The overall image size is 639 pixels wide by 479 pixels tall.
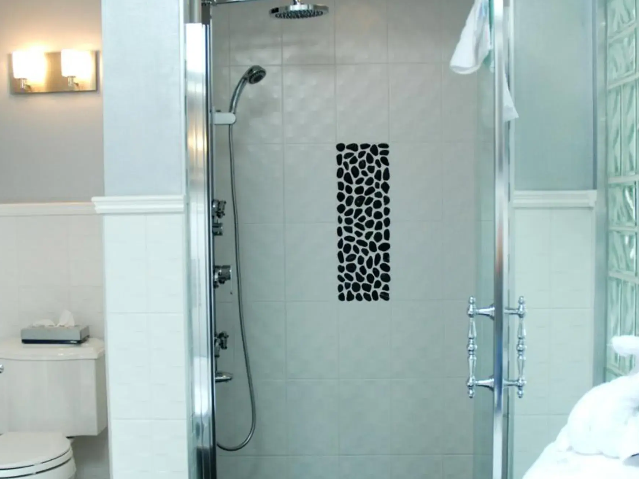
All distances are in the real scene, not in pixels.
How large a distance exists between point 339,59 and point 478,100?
3.45 ft

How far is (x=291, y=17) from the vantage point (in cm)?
292

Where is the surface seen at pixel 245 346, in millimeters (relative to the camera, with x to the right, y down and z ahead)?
(-296, 429, 3402)

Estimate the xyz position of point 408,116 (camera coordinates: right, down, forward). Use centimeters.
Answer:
(36, -50, 341)

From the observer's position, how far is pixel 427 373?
3442mm

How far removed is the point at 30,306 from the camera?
359 cm

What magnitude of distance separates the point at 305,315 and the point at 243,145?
739 millimetres

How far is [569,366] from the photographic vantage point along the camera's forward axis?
2.42 m

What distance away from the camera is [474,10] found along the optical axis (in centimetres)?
225

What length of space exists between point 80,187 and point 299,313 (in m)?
1.04

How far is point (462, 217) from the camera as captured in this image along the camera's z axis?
11.2 feet

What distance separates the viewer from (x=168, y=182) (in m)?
2.53

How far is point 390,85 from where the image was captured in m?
3.41

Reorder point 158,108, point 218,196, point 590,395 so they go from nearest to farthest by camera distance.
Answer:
1. point 590,395
2. point 158,108
3. point 218,196

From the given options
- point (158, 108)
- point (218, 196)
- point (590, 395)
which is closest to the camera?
point (590, 395)

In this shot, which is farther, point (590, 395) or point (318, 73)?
point (318, 73)

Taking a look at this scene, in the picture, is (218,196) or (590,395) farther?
(218,196)

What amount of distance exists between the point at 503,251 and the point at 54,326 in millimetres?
2070

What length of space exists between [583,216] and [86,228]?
81.7 inches

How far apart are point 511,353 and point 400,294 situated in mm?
1080

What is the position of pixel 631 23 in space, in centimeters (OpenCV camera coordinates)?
(81, -56, 215)

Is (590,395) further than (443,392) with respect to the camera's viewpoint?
No

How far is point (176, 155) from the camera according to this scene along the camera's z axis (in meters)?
2.53
